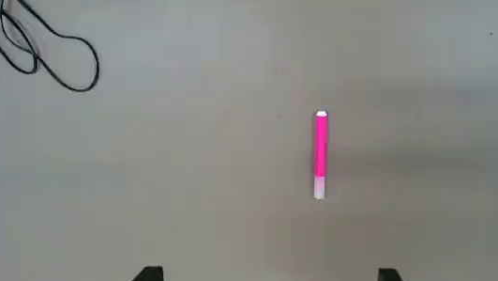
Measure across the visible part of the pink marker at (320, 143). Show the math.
True span ~ 13.3 cm
Opposite edges: (319, 198), (322, 111)
Span in pixels = sqrt((322 - 319)**2 + (198 - 111)**2) = 87 px
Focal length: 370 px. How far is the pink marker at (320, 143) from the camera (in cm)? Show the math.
Depth = focal length * true span / span in pixels = 370 * 13.3 / 87 = 56.6 cm
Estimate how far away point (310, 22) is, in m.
0.51
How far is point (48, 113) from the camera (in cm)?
53.6
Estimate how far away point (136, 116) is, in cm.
53.7
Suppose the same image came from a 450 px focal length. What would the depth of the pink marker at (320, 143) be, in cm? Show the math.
Depth = focal length * true span / span in pixels = 450 * 13.3 / 87 = 68.8 cm
